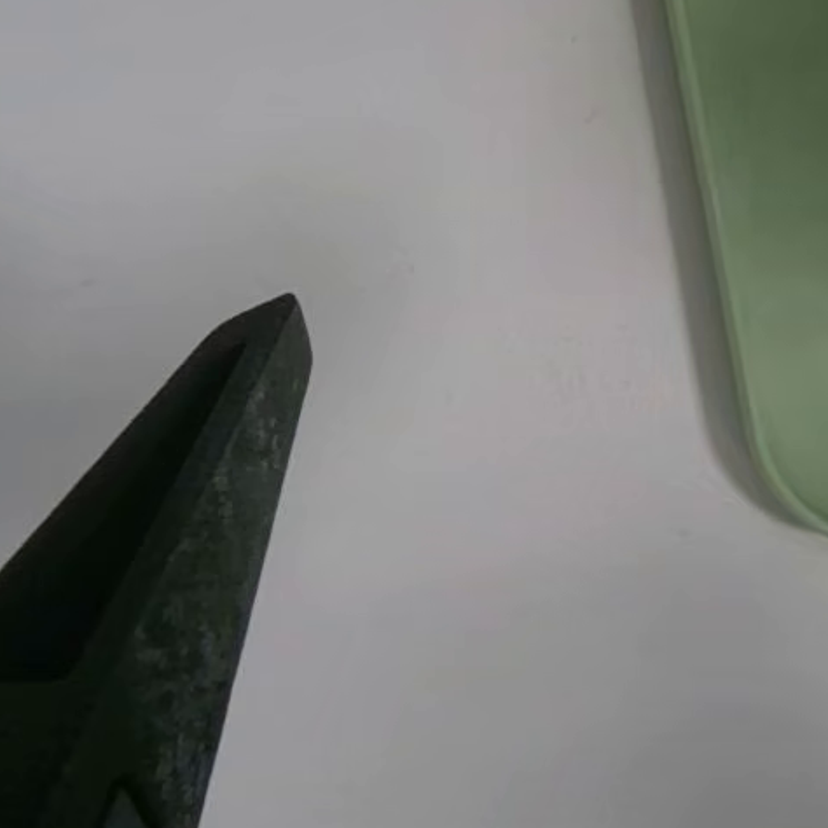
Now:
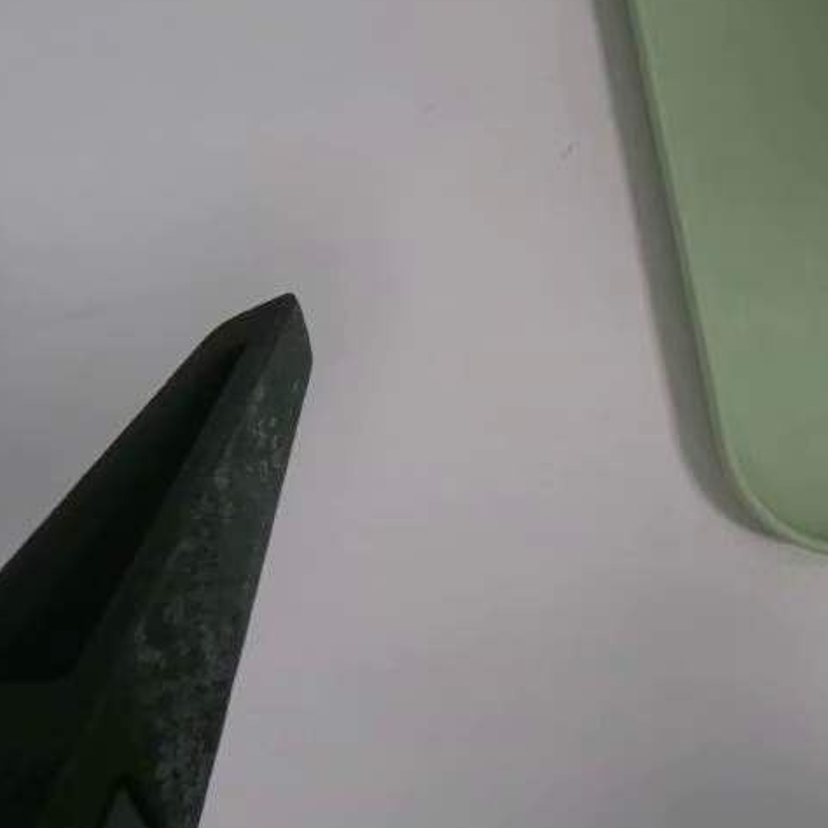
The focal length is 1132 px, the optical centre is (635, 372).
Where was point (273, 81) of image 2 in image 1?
[286, 45]
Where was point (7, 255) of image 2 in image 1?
[13, 228]
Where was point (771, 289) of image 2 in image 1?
[803, 267]
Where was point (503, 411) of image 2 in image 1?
[523, 392]
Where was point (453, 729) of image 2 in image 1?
[469, 718]
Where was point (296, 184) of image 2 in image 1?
[309, 154]
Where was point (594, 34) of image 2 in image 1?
out of view
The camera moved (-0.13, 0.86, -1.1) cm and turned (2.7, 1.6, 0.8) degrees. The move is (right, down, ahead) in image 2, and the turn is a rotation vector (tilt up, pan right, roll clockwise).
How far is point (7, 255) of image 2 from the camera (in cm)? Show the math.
In image 1: (13, 228)
Lens distortion: small
Corrected for the turn = (13, 228) rotated by (-2.7, -1.6, -0.8) degrees = (-27, 289)
Disparity in x = -27 − 7 = -34 px
Pixels from centre = -27 − 635 = -662 px
Depth = (focal length × move right − pixels from centre × move ahead) ÷ disparity = (1132 × (-0.13) − (-662) × (-1.1)) ÷ (-34) = (-147.16 − 728.2) ÷ (-34) = -875.36 ÷ (-34) = 25.7 cm
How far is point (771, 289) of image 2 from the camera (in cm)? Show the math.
In image 1: (803, 267)
Lens distortion: small
Corrected for the turn = (803, 267) rotated by (-2.7, -1.6, -0.8) degrees = (769, 319)
Disparity in y = 319 − 289 = 30 px
Pixels from centre = 319 − 372 = -53 px
Depth = (focal length × move down − pixels from centre × move ahead) ÷ disparity = (1132 × 0.86 − (-53) × (-1.1)) ÷ 30 = (973.52 − 58.3) ÷ 30 = 915.22 ÷ 30 = 30.5 cm
